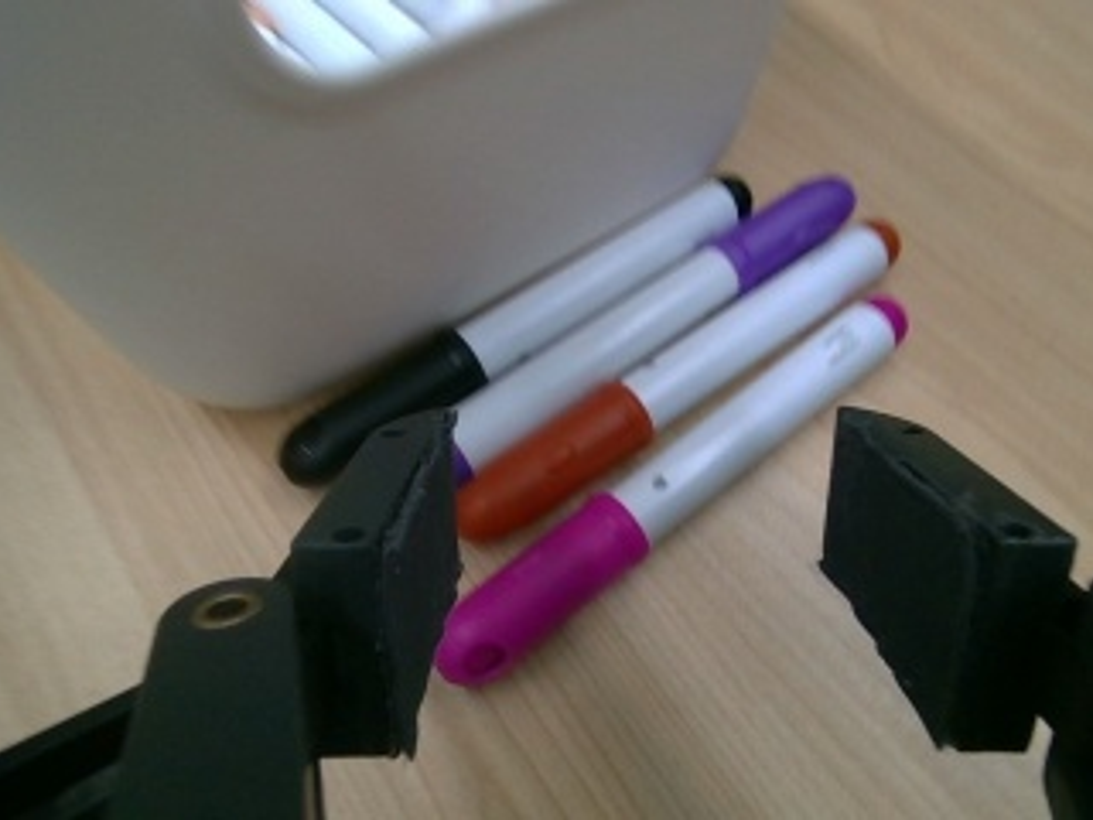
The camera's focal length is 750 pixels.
The marker located at (517, 606) has a depth from the camera of 14.2 cm.
To grasp the marker located at (517, 606), the gripper must open about 1.4 cm.
